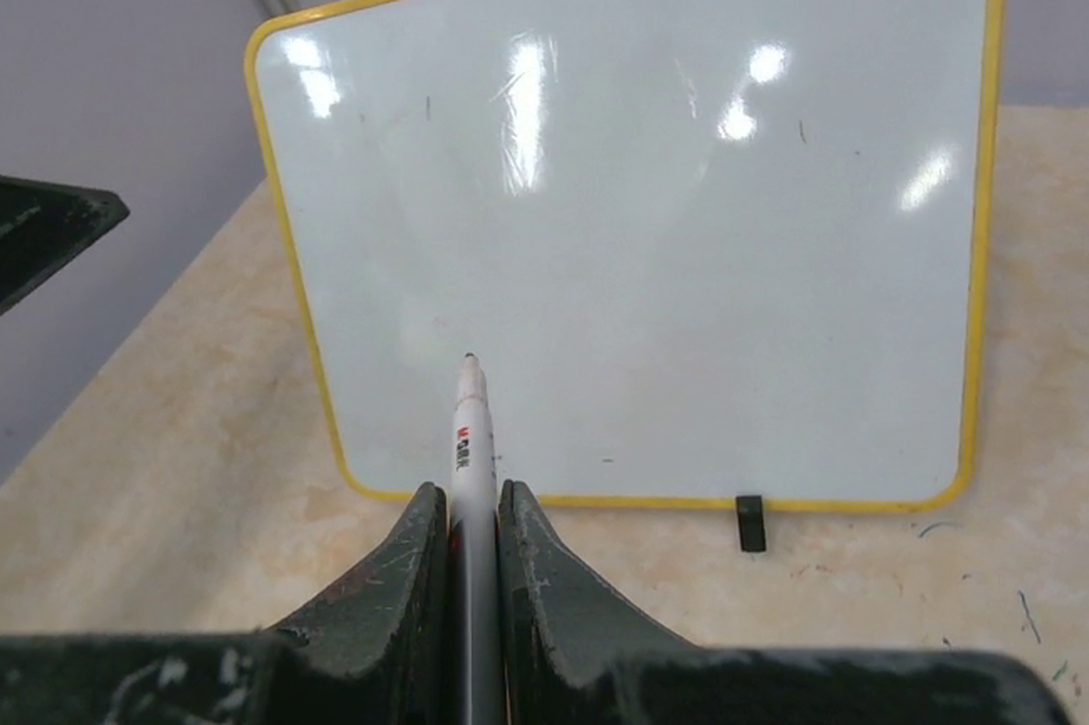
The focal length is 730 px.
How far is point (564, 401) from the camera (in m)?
0.396
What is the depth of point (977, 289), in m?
0.313
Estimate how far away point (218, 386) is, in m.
0.616
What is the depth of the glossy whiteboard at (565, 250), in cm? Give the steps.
Actual size ≈ 34.3 cm
Edges: (292, 250), (984, 250)
Size in pixels = 984 - 292 = 692 px
Depth = focal length * actual size / size in pixels = 730 * 34.3 / 692 = 36.2 cm
